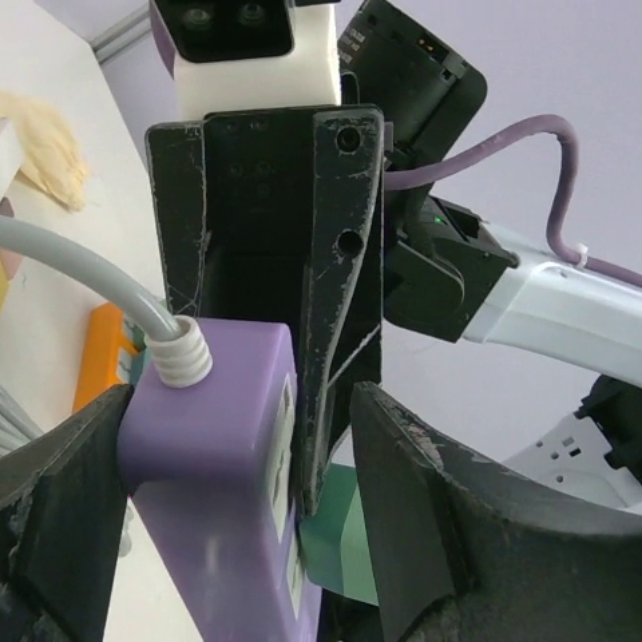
Facing the camera, which way do I nudge the green plug near (336, 537) so it gets nearer the strip near (217, 443), my right or left?
Answer:
right
Would a hand coming straight in from the right edge of the frame pass the strip near (217, 443)'s horizontal position before reaching the green plug near (336, 537)'s?
Answer:
no
